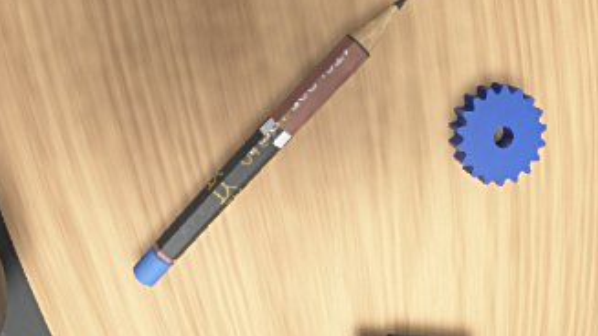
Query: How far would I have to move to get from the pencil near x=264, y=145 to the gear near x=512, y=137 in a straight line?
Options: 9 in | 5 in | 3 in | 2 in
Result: 3 in
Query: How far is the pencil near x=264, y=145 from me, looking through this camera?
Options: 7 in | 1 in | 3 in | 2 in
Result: 7 in
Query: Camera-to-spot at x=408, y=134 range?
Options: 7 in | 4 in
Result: 7 in
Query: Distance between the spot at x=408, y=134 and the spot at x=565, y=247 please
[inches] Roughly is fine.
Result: 3 in
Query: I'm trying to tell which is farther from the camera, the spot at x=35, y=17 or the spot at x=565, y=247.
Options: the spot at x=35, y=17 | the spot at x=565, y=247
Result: the spot at x=565, y=247
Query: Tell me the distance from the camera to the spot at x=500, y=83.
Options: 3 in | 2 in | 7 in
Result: 7 in
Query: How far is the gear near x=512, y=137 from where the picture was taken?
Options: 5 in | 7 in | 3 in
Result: 7 in
